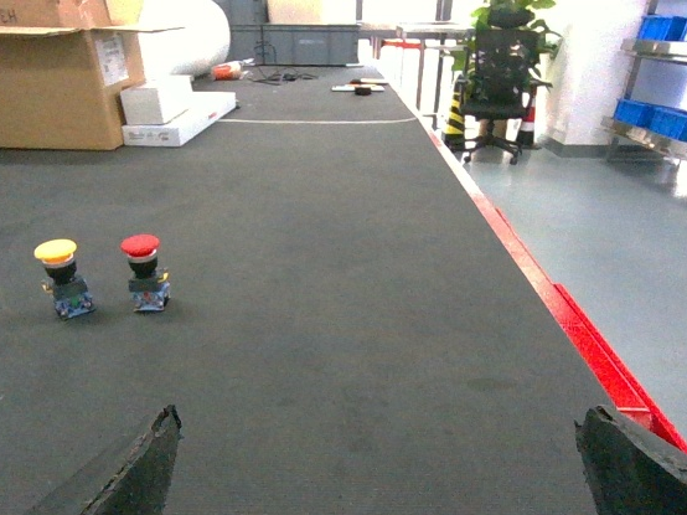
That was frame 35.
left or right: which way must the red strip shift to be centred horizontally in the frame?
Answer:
left
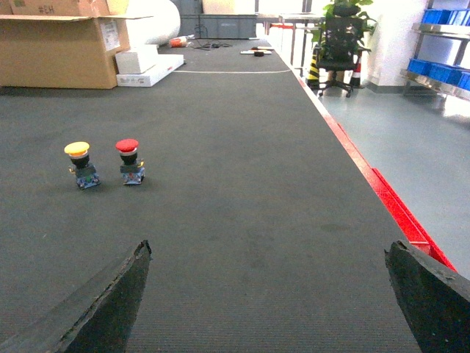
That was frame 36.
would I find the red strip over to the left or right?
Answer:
right
